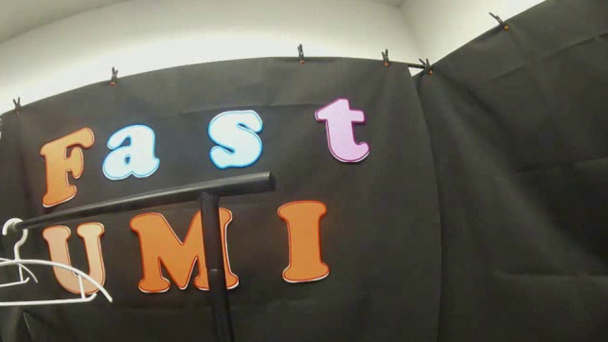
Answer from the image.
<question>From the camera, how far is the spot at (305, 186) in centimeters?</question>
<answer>roughly 113.6 centimeters</answer>
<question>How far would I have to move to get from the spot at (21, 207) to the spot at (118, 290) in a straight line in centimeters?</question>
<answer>roughly 66.6 centimeters</answer>
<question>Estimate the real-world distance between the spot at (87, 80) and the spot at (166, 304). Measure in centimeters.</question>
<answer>roughly 127.6 centimeters</answer>
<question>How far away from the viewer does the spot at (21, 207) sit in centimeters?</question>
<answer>roughly 91.7 centimeters</answer>
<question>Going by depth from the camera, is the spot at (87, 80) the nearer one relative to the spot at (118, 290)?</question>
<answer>no</answer>
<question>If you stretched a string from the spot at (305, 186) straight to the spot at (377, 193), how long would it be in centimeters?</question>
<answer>roughly 28.6 centimeters</answer>
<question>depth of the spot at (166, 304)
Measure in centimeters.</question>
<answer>roughly 94.9 centimeters</answer>
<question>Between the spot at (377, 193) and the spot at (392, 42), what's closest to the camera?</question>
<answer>the spot at (377, 193)</answer>
